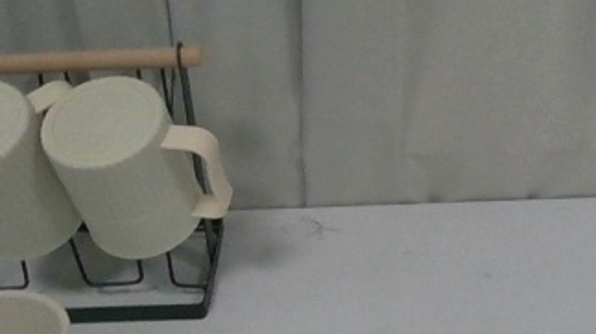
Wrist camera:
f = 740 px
the cup located at column 113, row 146 grip opening: 86 millimetres
